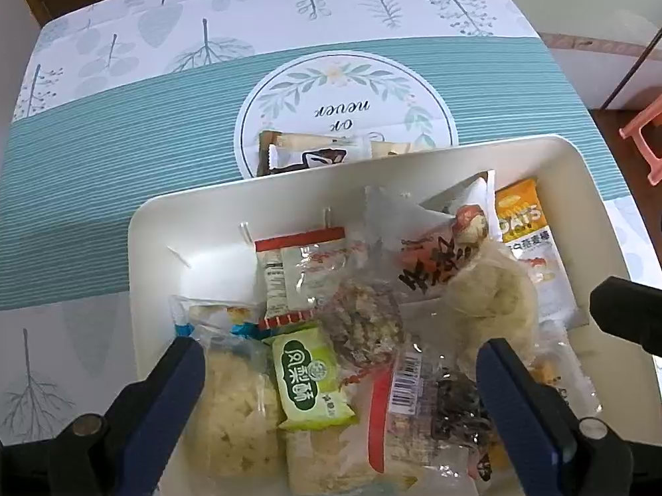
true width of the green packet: 39 millimeters
